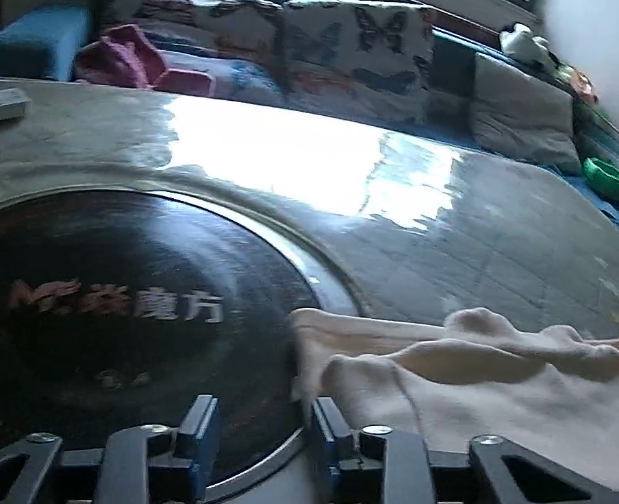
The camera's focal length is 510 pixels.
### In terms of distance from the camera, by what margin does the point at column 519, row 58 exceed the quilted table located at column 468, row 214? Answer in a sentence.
The additional distance from the camera to the point at column 519, row 58, beyond the quilted table located at column 468, row 214, is 173.6 cm.

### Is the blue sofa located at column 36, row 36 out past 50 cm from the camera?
Yep

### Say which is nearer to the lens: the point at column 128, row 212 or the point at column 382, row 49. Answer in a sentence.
Checking the point at column 128, row 212 against the point at column 382, row 49, the one with less depth is the point at column 128, row 212.

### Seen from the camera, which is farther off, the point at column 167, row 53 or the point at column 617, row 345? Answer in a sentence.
When the point at column 167, row 53 and the point at column 617, row 345 are compared by camera distance, the farther is the point at column 167, row 53.

